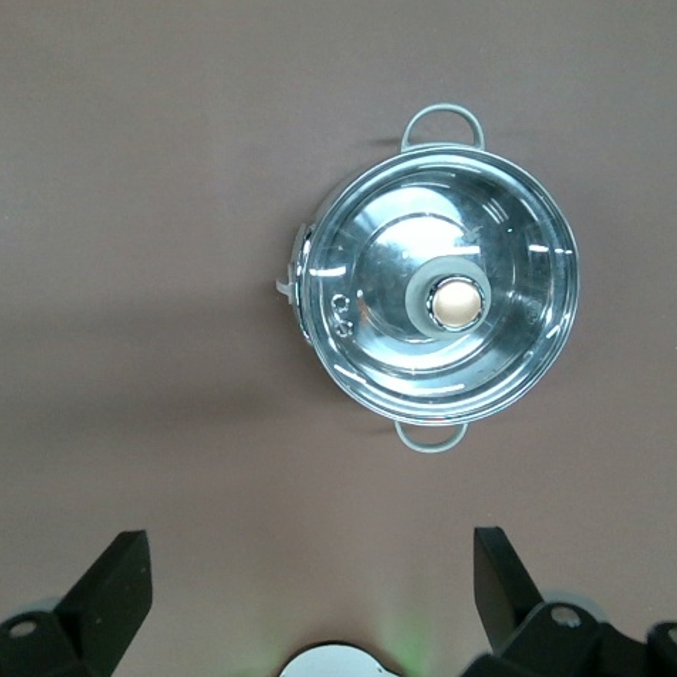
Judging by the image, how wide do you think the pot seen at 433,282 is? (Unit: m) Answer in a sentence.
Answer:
Side to side, the width of the pot seen at 433,282 is about 0.243m.
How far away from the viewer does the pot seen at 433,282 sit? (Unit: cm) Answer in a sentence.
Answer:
Measured from the camera, the pot seen at 433,282 is 43.4cm away.
